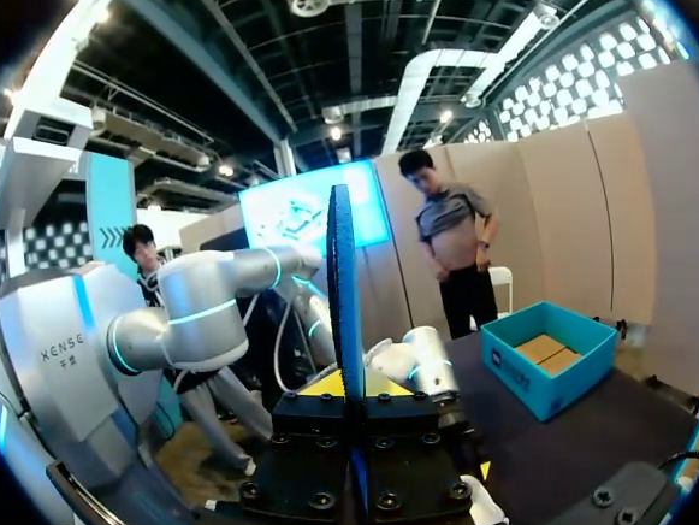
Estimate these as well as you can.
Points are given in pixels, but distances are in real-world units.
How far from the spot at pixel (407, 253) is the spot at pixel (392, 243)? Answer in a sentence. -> That's roughly 0.15 metres.
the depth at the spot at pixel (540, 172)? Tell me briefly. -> Roughly 1.71 metres.
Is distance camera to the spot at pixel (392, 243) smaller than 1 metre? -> No
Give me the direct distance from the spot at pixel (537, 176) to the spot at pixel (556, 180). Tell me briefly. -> Roughly 0.21 metres.
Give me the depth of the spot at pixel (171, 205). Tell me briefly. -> Somewhere near 5.27 metres.
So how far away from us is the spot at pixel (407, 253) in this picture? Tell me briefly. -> Around 2.06 metres.
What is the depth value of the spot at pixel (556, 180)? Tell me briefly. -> Depth: 1.58 metres.
